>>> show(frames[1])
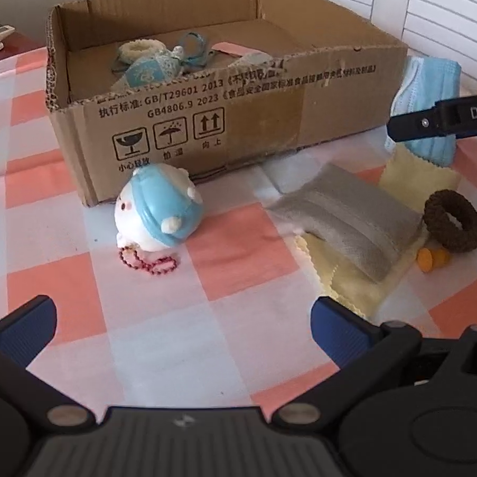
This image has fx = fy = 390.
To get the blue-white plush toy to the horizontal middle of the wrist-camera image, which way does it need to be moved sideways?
right
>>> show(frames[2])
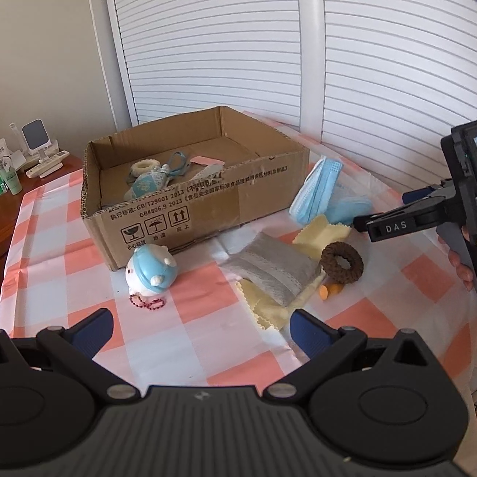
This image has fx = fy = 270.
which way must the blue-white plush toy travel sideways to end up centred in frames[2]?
right
